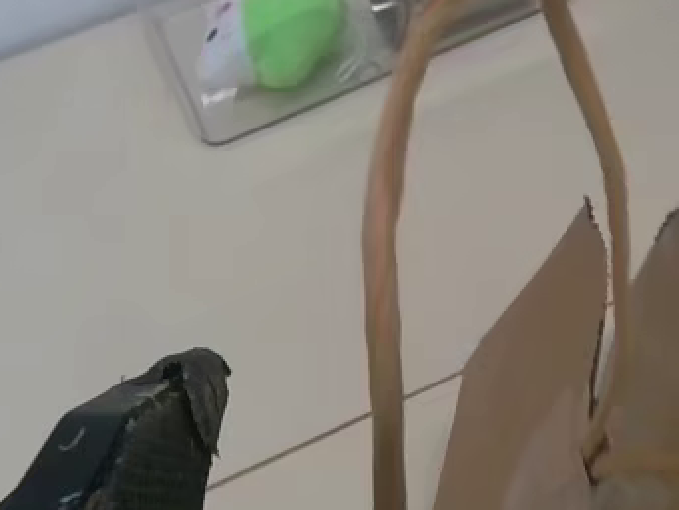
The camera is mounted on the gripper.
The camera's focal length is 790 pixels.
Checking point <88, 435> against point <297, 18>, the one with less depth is point <88, 435>.
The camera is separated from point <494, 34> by 17.8 inches.
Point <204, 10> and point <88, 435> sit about 13.9 inches from each other.
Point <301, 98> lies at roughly 17.6 inches from the camera.
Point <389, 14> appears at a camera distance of 17.3 inches.
